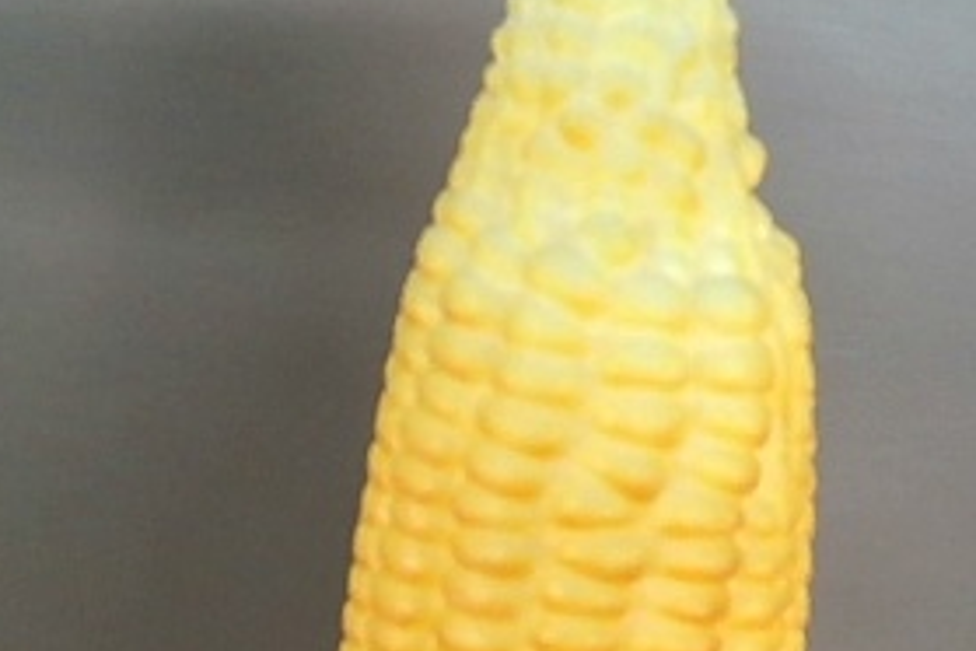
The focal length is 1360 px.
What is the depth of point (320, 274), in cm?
23.5
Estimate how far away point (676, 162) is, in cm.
10.9
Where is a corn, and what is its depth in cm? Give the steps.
Pixel: (582, 551)
Endpoints: (364, 499), (809, 547)
Size in the image = sqrt((809 - 364)**2 + (547 - 499)**2) = 448 px
Actual size ~ 3.9 cm
Distance from the camera = focal length * actual size / size in the image = 1360 * 3.9 / 448 = 11.8 cm
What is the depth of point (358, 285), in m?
0.235
